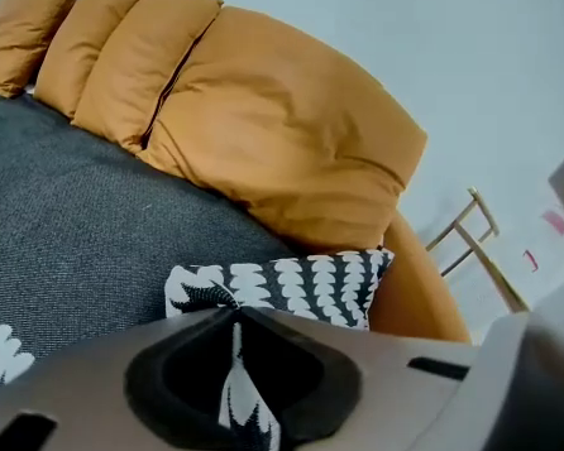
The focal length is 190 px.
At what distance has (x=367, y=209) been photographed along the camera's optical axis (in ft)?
1.147

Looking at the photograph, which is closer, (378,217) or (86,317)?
(86,317)

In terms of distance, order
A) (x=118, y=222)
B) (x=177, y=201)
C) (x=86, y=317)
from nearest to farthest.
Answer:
(x=86, y=317) → (x=118, y=222) → (x=177, y=201)

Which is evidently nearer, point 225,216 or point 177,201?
point 177,201

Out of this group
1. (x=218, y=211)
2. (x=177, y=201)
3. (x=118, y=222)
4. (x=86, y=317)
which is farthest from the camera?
(x=218, y=211)

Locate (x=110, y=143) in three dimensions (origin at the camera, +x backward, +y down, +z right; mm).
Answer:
(-229, -145, -289)

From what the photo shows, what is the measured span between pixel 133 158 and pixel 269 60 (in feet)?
0.929

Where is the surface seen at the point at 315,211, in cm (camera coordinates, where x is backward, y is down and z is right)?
(-32.8, -2.3, 5.7)

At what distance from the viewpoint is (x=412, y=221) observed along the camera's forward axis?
68.5 cm

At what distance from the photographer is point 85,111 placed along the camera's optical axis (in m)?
0.197

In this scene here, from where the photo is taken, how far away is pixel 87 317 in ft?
0.337

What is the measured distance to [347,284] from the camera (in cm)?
31.6

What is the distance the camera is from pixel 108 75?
0.602 feet

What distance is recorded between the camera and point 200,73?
24.6cm

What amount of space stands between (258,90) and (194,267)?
27.9 cm

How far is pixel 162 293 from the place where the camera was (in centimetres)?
16.7

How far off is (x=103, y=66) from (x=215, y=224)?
14.06 inches

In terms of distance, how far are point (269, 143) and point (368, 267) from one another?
0.886 feet

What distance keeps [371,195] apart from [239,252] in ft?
0.835

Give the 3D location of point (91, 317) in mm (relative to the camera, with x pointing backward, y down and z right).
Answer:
(-105, 85, -158)

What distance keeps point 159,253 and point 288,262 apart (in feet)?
0.553

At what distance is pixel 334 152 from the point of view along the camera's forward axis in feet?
1.062

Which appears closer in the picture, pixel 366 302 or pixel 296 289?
pixel 296 289
